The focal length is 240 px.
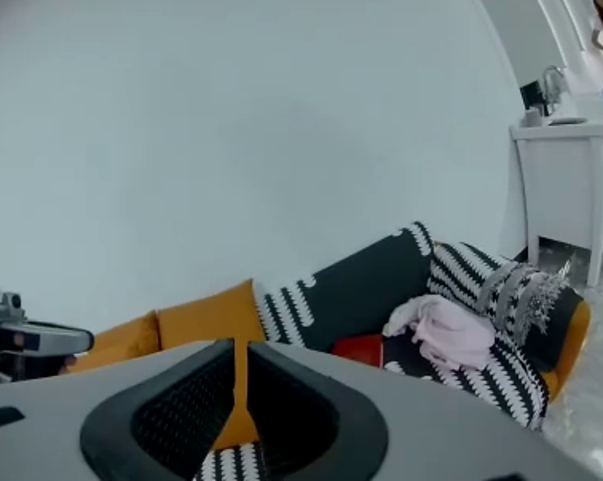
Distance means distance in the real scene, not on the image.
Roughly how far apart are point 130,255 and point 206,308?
34.6 cm

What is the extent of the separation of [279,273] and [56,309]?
97.2 cm

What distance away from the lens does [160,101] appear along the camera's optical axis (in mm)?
675

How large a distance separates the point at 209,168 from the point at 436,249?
2.927 feet

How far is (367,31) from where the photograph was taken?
80.9 centimetres

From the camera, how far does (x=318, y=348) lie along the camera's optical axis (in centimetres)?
87.9

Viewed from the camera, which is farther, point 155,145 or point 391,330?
point 391,330

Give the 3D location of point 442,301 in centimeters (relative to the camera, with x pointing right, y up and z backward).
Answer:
(45.7, -19.7, -76.2)

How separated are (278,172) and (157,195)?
43.6 cm

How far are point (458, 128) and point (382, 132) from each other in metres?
0.405

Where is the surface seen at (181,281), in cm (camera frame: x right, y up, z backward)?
(-42.5, -15.4, -79.6)

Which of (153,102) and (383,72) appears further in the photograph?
(383,72)

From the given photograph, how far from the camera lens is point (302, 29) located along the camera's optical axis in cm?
75.1

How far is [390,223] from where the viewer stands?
95.2 cm

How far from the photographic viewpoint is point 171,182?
73.6cm

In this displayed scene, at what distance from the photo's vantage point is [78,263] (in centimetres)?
68.9

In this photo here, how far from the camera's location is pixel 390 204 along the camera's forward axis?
3.085 ft

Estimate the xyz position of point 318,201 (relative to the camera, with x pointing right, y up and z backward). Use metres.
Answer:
(0.062, 0.138, -0.874)

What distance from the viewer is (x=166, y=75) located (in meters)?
0.663

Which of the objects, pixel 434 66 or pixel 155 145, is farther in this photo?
pixel 434 66

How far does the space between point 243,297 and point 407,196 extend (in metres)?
0.727
